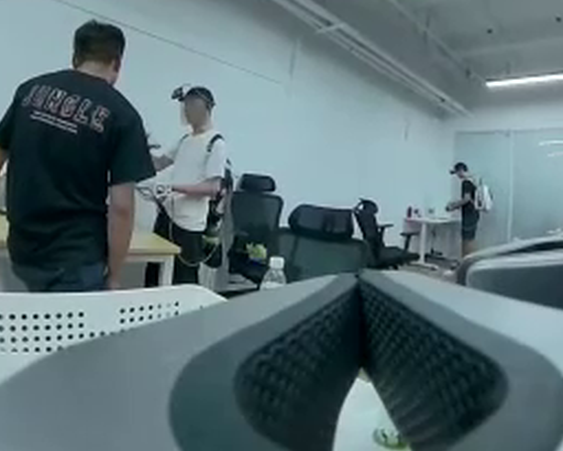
- Check: the point at 533,69 nearer than 2 meters to camera? (Y/N)
- N
- Need depth of the point at 254,205 from the camera. I need it in metres.
- 3.24 meters
- The point at 130,9 is how far from the camera? I need it in metres.
- 2.27 meters
- What's the camera depth reading for the point at 49,49? I need it in metres.
- 2.04 meters
- Estimate how far from the lens the point at 427,141 is. I need it in metres.
- 5.37 meters
- How far is the point at 254,205 located from the point at 269,25? I need it in metres.
- 1.87 meters
- How far is the point at 269,25 from where the picture was taken? I need it in metres.
- 3.06 meters
- Depth of the point at 469,53 from the viewer? I need it in metres.
- 4.29 meters
